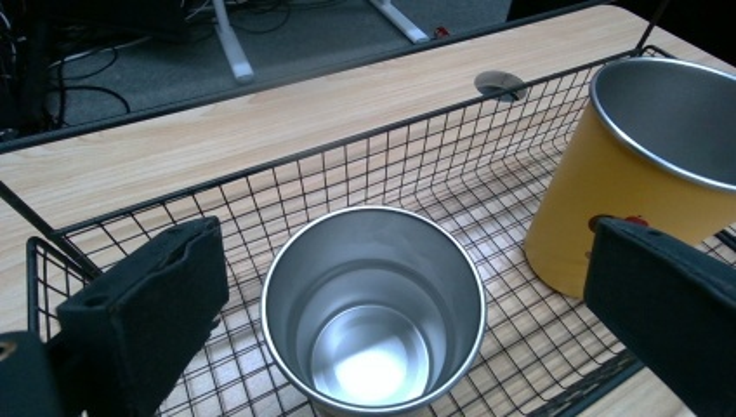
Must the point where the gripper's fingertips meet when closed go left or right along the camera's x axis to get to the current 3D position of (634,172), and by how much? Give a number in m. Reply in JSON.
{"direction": "right", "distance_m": 0.093}

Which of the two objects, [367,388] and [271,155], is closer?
[367,388]

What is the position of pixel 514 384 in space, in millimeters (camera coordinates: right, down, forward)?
(77, 92, 196)

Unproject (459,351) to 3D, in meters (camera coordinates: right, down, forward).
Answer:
(0.035, 0.055, 0.145)

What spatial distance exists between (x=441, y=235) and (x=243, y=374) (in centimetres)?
12.7

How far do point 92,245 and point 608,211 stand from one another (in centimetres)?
29.0

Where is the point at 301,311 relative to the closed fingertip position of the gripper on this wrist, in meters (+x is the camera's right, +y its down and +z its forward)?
(-0.041, 0.040, 0.062)

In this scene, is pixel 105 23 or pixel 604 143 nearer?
pixel 604 143

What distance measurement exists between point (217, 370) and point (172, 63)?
62.27 inches

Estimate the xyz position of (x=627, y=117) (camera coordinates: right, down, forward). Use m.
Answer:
(0.137, -0.048, 0.198)

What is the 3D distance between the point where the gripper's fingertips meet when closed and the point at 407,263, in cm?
6.9

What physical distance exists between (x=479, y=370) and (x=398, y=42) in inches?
63.86

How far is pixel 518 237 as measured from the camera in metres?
0.251

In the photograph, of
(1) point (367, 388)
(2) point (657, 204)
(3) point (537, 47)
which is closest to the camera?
(2) point (657, 204)

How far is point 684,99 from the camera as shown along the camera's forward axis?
18.4cm

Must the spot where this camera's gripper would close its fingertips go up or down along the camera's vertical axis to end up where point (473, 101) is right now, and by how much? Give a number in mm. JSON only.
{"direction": "up", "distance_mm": 71}

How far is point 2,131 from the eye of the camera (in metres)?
1.016

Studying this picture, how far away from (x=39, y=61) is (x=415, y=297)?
1.687 meters

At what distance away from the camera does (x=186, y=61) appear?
4.838 feet

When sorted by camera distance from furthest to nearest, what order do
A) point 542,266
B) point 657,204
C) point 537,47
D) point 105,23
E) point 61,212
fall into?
point 105,23 > point 537,47 > point 61,212 > point 542,266 > point 657,204

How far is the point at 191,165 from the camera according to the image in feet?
0.922

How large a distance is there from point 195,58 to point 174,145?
1418mm

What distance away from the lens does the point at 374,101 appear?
0.334 meters

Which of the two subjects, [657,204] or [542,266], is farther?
[542,266]

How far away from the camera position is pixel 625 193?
153mm

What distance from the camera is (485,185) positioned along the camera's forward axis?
278mm

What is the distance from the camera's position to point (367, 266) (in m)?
0.188
